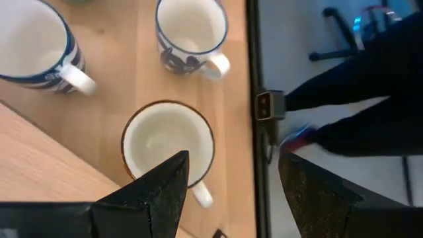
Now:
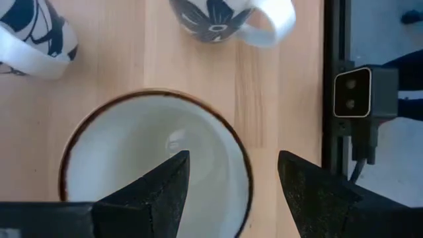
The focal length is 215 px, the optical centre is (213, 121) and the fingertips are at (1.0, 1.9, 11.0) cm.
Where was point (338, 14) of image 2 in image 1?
[256, 61]
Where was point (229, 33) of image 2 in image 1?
[193, 70]
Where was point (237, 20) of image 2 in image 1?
[200, 65]
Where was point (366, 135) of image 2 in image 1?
[273, 129]
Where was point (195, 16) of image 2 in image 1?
[177, 62]
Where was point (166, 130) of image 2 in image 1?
[155, 131]
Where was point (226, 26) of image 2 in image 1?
[193, 67]
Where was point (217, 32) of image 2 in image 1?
[188, 70]
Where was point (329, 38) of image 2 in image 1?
[252, 74]
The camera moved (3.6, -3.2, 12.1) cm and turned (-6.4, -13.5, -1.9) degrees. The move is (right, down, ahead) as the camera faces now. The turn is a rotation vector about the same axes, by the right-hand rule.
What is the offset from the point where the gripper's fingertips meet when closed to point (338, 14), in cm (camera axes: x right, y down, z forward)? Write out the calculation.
Match in image 1: (256, 61)
Lens distortion: small, but the parallax is too slight for a reliable depth
Estimated depth ≈ 22.9 cm
Right of the camera ≈ 13.6 cm
Down from the camera ≈ -11.5 cm
Offset = (right, down, depth) − fingertips = (13.6, -11.5, 22.9) − (1.0, 1.9, 11.0) = (12.6, -13.4, 11.9) cm
Between the fingers? no
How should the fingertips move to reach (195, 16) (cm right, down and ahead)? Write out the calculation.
Match in image 1: (177, 62)
Lens distortion: small
Corrected for the turn = (177, 62) rotated by (6.4, 13.5, 1.9) degrees = (230, 36)
Shift in x = 230 − 195 = 35 px
Pixels from centre = 230 − 213 = 17 px
Depth = (focal length × move right − pixels from centre × move ahead) / shift = (215 × 3.6 − 17 × 12.1) / 35 = (774 − 205.7) / 35 = 568.3 / 35 = 16.2 cm
Right of the camera = (x − centre x) × depth / focal length = (195 − 213) × 16.2 / 215 = -1.4 cm
Down from the camera = (y − centre y) × depth / focal length = (16 − 121) × 16.2 / 215 = -7.9 cm
Offset = (right, down, depth) − fingertips = (-1.4, -7.9, 16.2) − (1.0, 1.9, 11.0) = (-2.4, -9.8, 5.2) cm
Between the fingers? no
